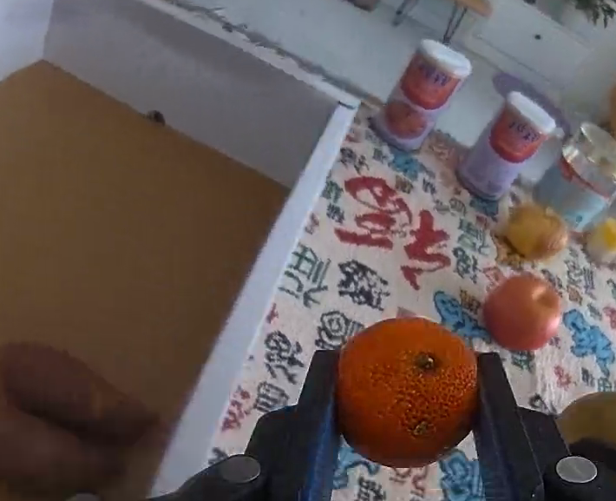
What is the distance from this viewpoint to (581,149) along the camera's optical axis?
56.8 cm

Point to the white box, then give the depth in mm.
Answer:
(201, 263), 381 mm

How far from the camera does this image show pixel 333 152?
1.211 ft

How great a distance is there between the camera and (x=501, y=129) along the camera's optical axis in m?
0.561

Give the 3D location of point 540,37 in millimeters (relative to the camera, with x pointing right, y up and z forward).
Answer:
(1253, 1182, 2584)

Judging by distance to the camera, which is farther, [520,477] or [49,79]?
[49,79]

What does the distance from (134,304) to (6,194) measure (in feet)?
0.427

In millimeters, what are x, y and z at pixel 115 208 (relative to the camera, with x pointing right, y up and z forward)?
(-144, 29, 380)

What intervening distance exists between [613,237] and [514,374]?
30.2 centimetres

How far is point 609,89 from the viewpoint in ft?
8.903

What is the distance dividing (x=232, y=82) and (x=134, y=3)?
0.115 metres

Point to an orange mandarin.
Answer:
(407, 403)

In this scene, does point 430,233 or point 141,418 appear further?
point 430,233

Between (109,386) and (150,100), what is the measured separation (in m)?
0.275

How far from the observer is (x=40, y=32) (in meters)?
0.426

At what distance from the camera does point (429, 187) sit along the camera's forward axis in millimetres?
584

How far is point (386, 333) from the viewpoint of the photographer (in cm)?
11.1

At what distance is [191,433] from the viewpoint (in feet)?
0.653

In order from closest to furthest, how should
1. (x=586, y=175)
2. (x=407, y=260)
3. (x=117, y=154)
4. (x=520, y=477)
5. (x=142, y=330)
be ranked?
(x=520, y=477) < (x=142, y=330) < (x=117, y=154) < (x=407, y=260) < (x=586, y=175)
